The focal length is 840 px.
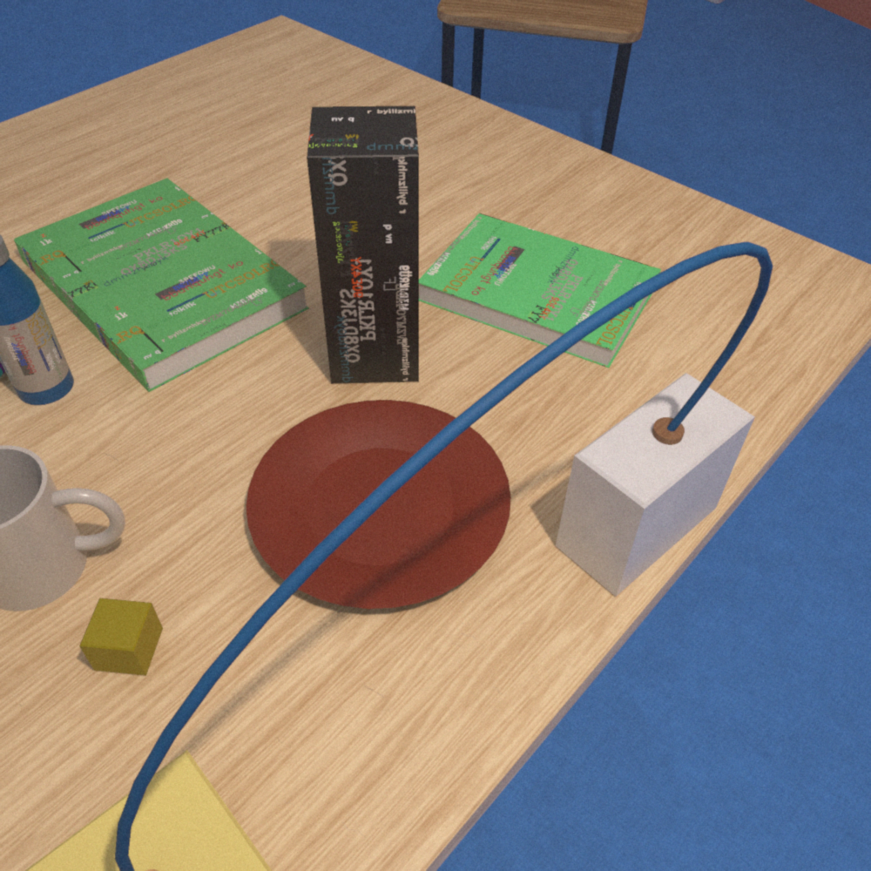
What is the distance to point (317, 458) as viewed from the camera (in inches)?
25.14

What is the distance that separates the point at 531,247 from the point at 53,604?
1.684 ft

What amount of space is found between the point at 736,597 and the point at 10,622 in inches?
44.14

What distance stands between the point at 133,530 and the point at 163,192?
40.5cm

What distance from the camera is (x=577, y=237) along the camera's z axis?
33.54 inches

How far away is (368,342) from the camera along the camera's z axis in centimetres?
67.2

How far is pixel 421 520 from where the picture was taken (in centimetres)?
60.6

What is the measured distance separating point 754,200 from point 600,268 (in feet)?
5.189

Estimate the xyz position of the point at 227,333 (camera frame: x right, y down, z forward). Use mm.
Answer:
(-178, -87, 720)

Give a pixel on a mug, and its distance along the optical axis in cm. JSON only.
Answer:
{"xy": [43, 532], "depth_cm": 52.4}

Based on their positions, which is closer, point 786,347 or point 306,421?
point 306,421

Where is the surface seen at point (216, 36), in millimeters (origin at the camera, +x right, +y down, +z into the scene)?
(-720, -1312, 2768)

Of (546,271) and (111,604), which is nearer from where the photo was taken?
(111,604)

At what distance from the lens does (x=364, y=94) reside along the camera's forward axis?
3.454 ft

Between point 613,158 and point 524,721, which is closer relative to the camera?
point 524,721

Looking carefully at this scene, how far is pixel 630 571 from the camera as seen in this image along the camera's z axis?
55.6cm

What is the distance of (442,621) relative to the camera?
0.555m

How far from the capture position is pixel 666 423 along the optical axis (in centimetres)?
53.3

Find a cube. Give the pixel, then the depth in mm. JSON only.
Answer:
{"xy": [122, 637], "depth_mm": 507}
